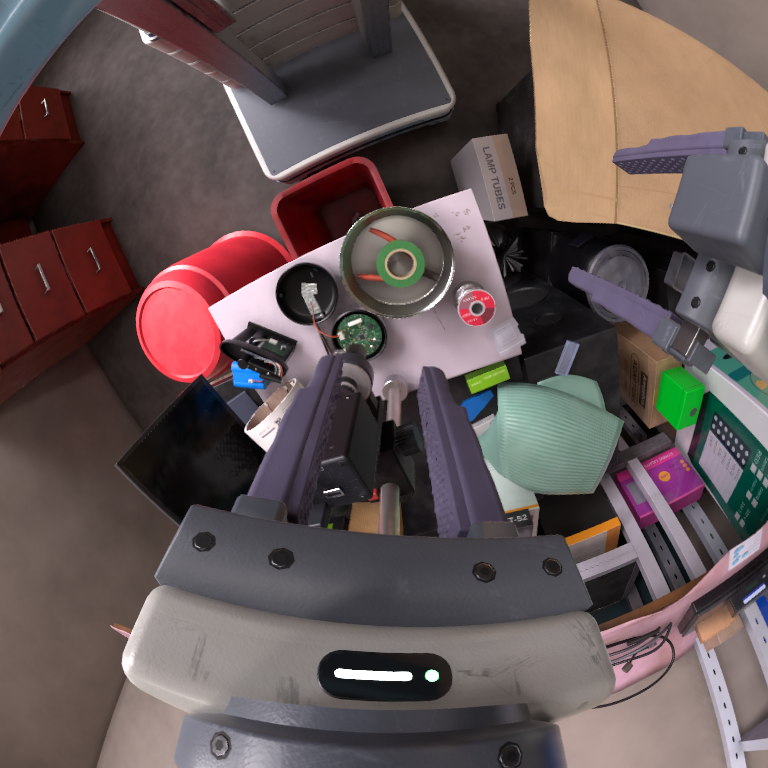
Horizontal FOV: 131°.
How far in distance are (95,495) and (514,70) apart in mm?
2400

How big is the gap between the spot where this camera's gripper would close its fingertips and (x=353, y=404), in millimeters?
92

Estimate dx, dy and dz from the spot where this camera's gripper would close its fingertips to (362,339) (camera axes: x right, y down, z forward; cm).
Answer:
(-3.0, -6.2, 32.5)

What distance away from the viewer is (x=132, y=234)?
1021 mm

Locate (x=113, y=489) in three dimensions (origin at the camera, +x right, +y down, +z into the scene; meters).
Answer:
(-1.328, 0.518, 1.222)

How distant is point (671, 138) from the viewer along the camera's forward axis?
94 mm

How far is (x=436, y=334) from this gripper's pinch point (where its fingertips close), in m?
0.349

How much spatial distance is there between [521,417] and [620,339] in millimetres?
461

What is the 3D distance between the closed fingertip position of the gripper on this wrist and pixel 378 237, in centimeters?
32.1

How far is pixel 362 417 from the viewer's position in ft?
0.835

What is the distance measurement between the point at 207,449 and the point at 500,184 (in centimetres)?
78.2

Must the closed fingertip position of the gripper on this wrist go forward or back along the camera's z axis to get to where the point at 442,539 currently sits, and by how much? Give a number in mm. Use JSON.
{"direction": "back", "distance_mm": 107}

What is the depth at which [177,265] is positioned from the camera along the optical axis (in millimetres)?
708

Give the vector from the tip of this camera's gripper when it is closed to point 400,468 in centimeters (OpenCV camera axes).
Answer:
(1.8, 8.9, 16.4)

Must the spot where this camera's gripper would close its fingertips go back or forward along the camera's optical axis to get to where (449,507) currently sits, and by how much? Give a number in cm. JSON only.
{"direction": "back", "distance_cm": 8.0}

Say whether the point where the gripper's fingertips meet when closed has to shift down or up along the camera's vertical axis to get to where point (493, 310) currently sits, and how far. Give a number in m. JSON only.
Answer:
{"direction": "up", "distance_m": 0.093}

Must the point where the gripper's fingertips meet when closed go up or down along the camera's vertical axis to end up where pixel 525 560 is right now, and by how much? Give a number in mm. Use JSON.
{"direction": "down", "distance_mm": 39}

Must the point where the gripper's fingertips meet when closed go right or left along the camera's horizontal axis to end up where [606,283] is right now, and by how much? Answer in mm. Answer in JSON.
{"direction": "right", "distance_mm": 123}

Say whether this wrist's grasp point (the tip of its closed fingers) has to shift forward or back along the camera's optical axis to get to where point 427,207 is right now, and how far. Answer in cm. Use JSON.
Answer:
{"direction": "forward", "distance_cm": 24.3}

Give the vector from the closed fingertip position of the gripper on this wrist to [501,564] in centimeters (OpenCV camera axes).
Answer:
(2.4, 3.9, -11.3)
